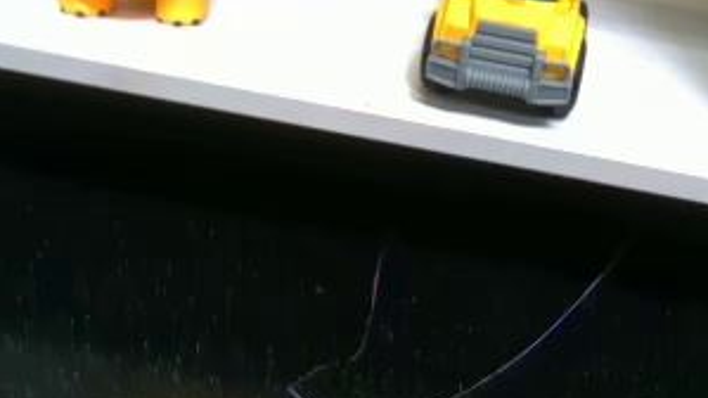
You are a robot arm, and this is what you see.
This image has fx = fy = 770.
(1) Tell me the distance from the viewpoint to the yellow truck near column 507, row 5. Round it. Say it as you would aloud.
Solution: Twenty-eight centimetres
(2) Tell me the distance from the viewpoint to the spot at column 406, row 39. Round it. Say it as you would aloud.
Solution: Thirty-six centimetres
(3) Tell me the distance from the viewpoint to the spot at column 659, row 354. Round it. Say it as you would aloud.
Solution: Thirty-three centimetres
